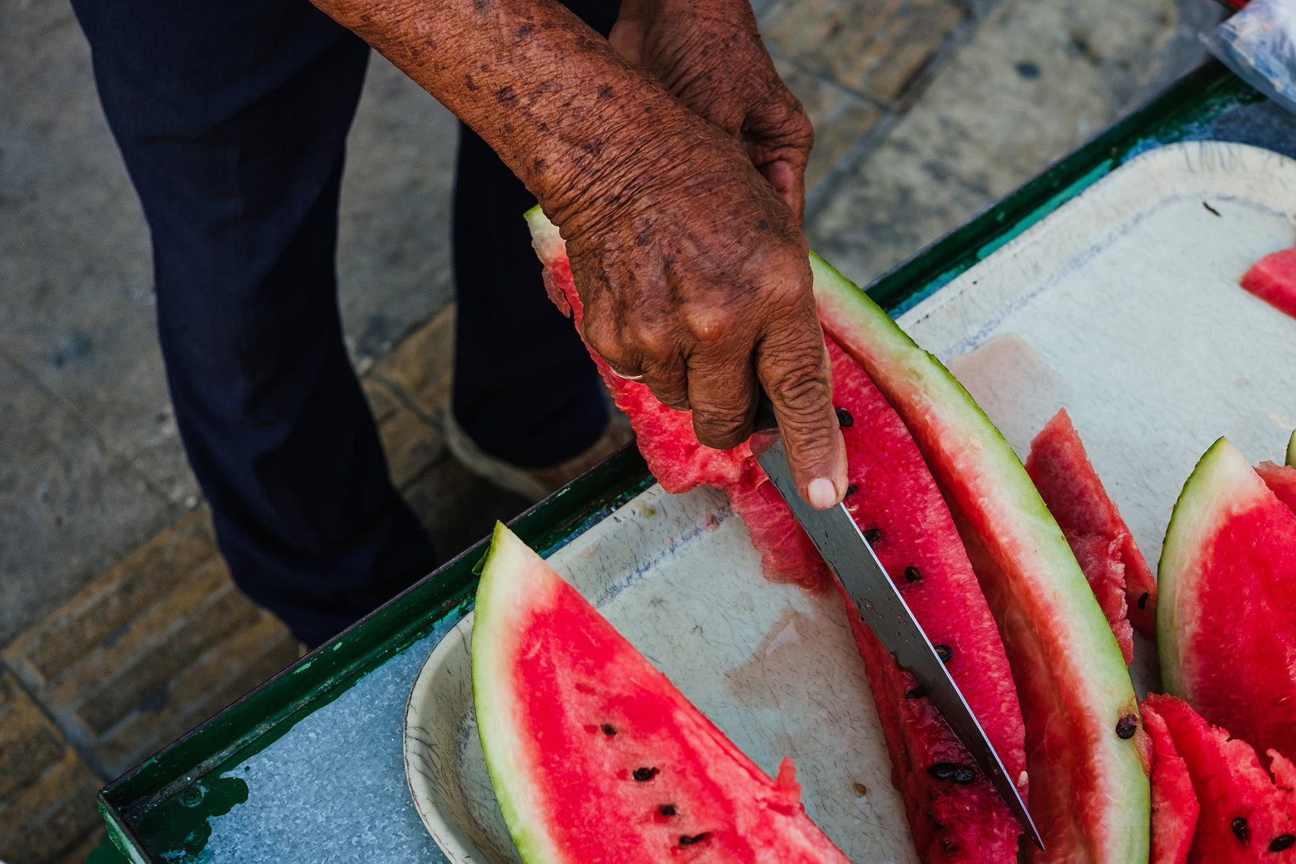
The distance between the lens and the green watermelon rind at [1028, 528] is 58.9 centimetres.
Based on the photo, the length of the cut watermelon half at [912, 559] is estimated at 35.5 centimetres.
Of the shoe and the cut watermelon half at [912, 559], the one with the larger depth is the shoe.
